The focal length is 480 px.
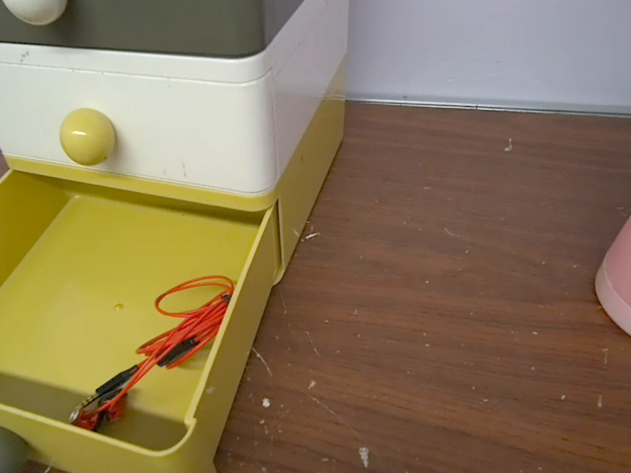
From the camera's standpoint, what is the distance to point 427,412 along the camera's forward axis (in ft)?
0.87

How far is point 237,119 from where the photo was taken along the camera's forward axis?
24.1 centimetres

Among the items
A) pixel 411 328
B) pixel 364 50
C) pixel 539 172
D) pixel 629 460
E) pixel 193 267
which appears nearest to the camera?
pixel 629 460

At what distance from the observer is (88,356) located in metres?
0.28

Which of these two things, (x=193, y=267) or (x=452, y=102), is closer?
(x=193, y=267)

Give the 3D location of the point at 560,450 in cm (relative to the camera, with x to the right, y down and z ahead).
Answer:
(11.9, 10.1, 25.3)

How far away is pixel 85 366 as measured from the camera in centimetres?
27.5

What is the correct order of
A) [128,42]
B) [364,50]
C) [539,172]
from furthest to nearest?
[364,50] → [539,172] → [128,42]

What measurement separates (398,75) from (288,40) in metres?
0.27

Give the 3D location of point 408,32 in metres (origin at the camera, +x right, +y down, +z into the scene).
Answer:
(0.083, -0.177, 0.480)

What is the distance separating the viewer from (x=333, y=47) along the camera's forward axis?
36.4cm

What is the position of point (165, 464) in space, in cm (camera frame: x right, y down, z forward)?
(-6.2, 8.8, 18.5)

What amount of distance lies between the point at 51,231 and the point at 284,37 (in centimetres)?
23.4

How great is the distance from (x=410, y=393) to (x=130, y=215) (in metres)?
0.24

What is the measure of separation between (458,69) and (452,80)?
11 mm

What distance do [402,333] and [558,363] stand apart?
0.279 feet

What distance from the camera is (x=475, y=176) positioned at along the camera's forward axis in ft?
1.39

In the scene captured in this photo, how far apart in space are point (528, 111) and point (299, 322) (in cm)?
32.7

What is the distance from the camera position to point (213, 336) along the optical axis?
0.945ft

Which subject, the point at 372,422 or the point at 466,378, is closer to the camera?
the point at 372,422

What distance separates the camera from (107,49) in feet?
0.76

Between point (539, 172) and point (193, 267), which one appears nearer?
point (193, 267)

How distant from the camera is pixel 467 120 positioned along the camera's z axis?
489mm
